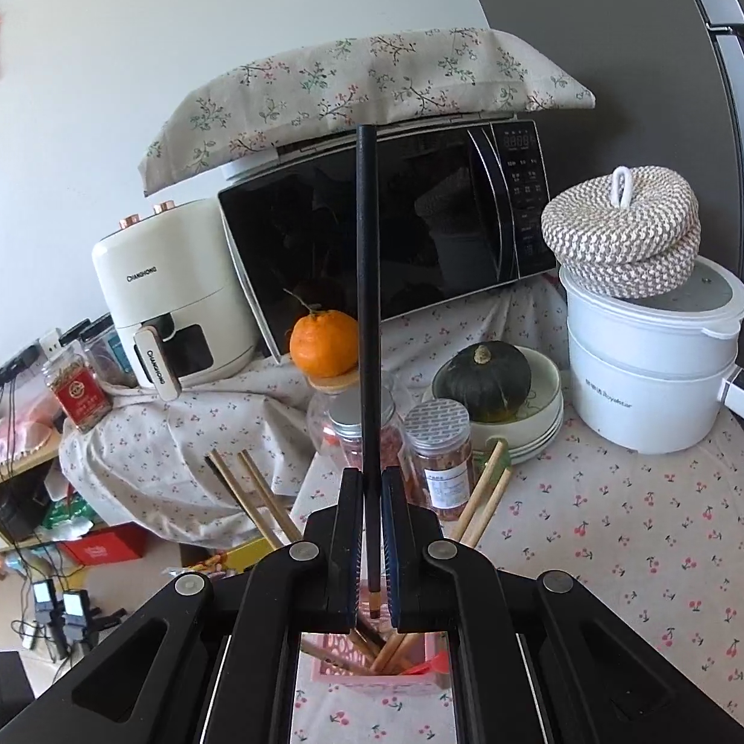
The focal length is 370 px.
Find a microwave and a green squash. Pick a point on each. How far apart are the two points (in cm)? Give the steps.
Microwave: pixel (463, 189), depth ≈ 43.5 cm
Green squash: pixel (490, 377), depth ≈ 37.7 cm
Offset across the image ≈ 25.0 cm
Depth offset = 43.5 - 37.7 = 5.8 cm
Distance = sqrt(offset across the image^2 + depth offset^2) = sqrt(25.0^2 + 5.8^2) = 25.7 cm
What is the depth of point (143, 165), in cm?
29.0
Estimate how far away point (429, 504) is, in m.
0.358
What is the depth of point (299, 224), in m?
0.419
